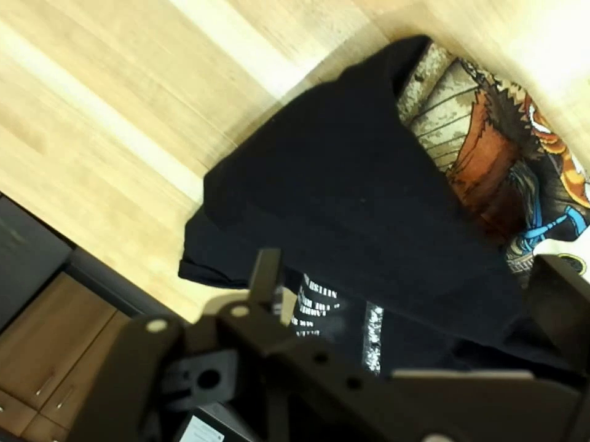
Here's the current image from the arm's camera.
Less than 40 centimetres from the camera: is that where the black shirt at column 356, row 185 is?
yes
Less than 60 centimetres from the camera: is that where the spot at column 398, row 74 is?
yes
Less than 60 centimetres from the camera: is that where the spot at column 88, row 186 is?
yes
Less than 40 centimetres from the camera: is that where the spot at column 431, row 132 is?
yes
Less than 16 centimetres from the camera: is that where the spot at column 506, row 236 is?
no
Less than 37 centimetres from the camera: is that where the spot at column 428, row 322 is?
yes
